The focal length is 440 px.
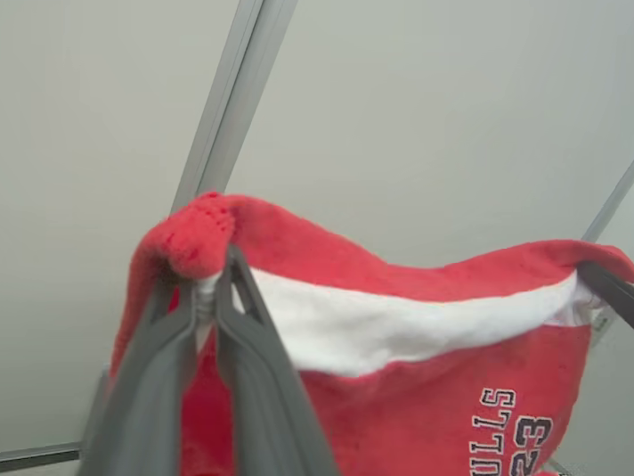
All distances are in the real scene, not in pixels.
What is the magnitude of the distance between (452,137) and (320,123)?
27.2cm

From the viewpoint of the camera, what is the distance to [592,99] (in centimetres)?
95.8

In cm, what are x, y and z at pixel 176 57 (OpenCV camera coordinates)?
(-15.4, -20.3, 46.4)

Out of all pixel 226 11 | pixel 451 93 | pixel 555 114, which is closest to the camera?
pixel 226 11

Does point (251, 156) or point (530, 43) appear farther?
point (530, 43)

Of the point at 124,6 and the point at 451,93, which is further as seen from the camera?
the point at 451,93

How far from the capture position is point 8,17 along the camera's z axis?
0.349 meters

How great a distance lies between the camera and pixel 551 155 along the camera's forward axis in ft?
3.184

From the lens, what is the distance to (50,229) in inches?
18.07

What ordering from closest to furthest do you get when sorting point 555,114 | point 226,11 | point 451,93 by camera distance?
point 226,11
point 451,93
point 555,114

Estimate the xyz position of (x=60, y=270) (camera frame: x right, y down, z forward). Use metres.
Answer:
(-0.313, 0.041, 0.488)

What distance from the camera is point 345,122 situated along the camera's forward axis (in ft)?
2.115

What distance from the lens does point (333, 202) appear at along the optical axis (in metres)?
0.703

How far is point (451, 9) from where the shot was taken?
65.7 cm

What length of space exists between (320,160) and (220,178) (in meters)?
0.155

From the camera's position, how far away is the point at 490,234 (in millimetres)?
986

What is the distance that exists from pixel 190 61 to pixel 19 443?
1.901 feet

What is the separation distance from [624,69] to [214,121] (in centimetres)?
85.9

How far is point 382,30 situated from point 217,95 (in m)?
0.246

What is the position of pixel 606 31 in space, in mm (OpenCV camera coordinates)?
(508, -368, 881)

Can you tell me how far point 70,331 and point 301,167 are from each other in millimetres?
391

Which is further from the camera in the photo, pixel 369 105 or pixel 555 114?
pixel 555 114

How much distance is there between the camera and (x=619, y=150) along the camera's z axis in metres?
1.107
